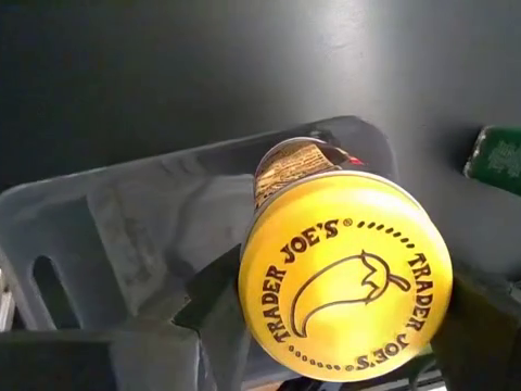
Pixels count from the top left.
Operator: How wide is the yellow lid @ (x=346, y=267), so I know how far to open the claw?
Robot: Roughly 46 mm.
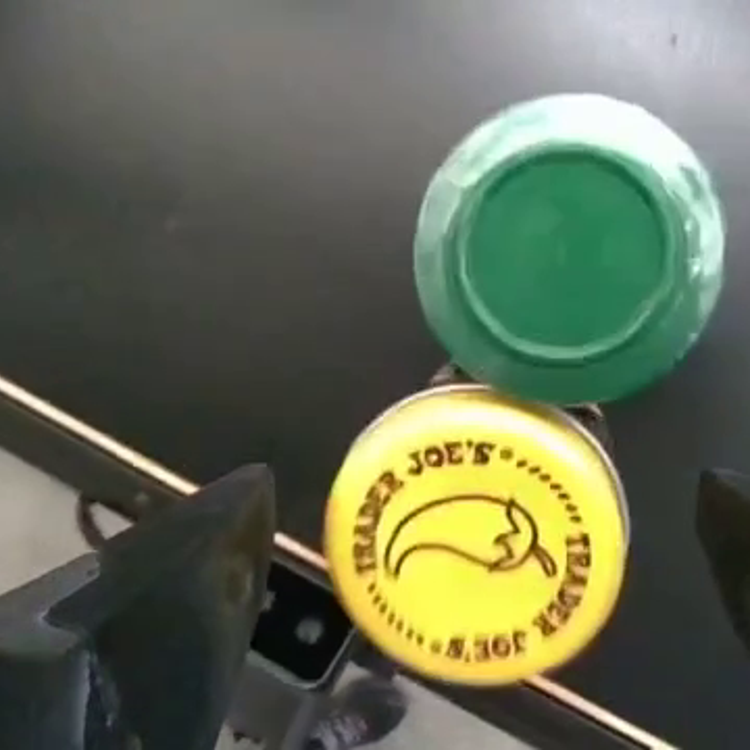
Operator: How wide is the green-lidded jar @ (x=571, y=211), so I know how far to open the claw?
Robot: Roughly 41 mm.
